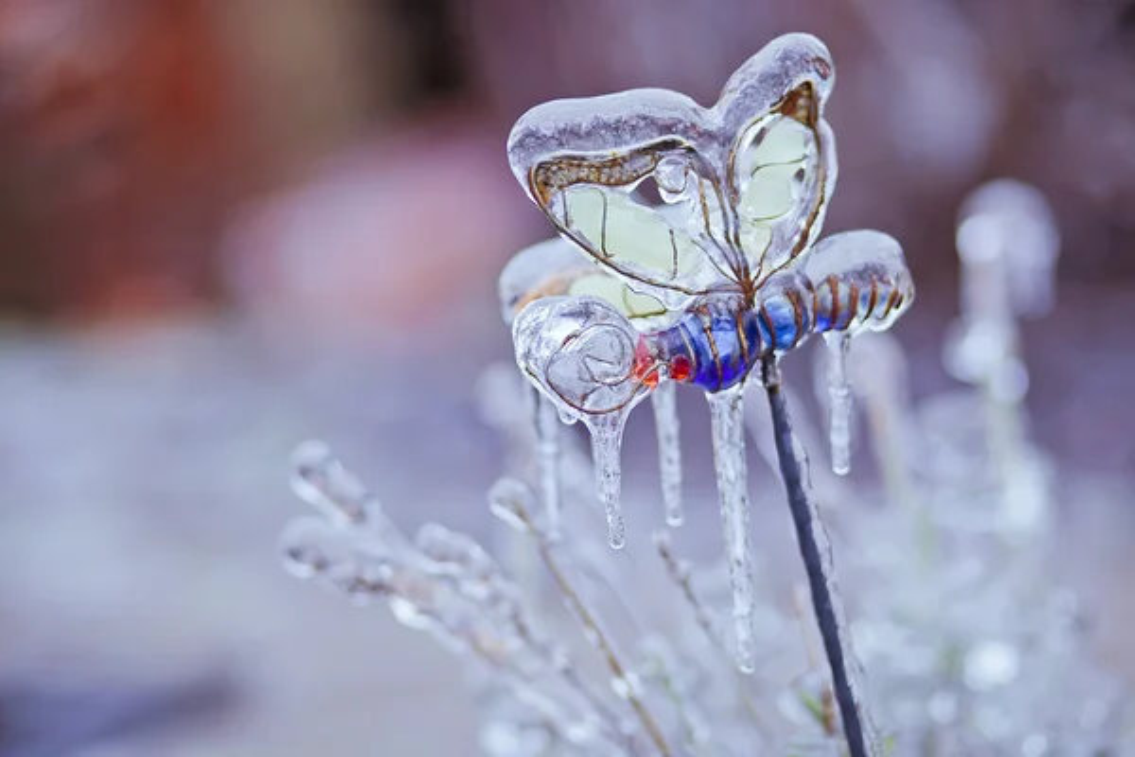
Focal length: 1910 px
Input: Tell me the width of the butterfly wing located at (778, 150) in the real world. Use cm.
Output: 2.2cm
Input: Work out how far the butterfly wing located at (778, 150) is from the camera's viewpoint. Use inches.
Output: 16.0in
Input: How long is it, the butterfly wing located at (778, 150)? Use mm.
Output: 51mm
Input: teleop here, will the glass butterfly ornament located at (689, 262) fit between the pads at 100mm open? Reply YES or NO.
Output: YES
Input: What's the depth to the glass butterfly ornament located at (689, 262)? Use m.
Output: 0.404m
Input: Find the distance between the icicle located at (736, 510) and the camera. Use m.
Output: 0.411m
